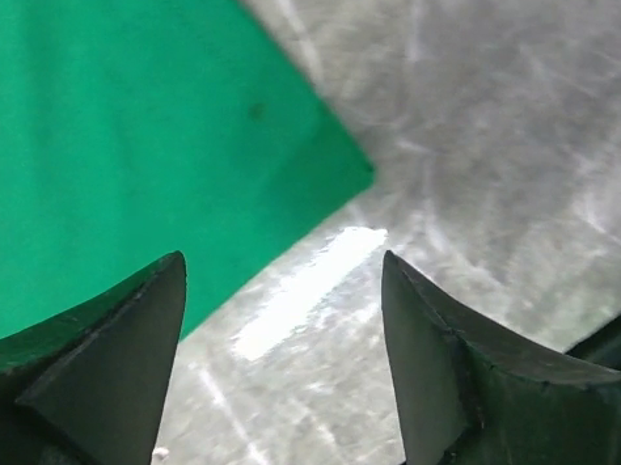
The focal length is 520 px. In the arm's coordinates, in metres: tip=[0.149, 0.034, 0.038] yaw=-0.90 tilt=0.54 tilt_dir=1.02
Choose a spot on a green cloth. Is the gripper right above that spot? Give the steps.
Green cloth: pixel (87, 115)
Going straight down, the gripper lands at: (306, 222)
Gap right in the image ≈ -0.079 m
Gap up in the image ≈ 0.036 m
Image right, in the arm's axes = (cos(yaw), sin(yaw)) = (cos(-0.90), sin(-0.90)) = (0.622, -0.783)
Image up, in the arm's axes = (-sin(yaw), cos(yaw)) = (0.783, 0.622)
Move = gap right * image right + gap up * image up = -0.079 * (0.622, -0.783) + 0.036 * (0.783, 0.622) = (-0.021, 0.084) m
Target = tip + move = (0.149, 0.034) + (-0.021, 0.084) = (0.128, 0.118) m
Distance to move = sqrt((-0.021)^2 + 0.084^2) = 0.087 m
Lined up (within 0.02 m)? 0.087 >= 0.02, so no
